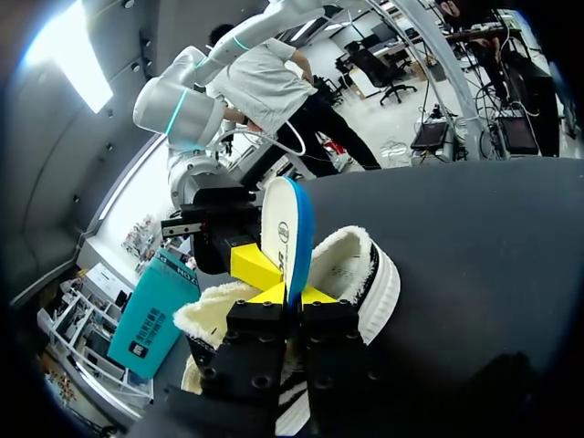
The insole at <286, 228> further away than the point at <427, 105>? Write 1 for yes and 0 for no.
0

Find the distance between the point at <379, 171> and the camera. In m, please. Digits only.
0.250

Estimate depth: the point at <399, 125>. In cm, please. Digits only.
179.2

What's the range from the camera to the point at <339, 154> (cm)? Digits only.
201.3

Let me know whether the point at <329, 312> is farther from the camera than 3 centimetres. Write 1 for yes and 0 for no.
1

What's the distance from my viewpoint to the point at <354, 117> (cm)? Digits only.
293.7

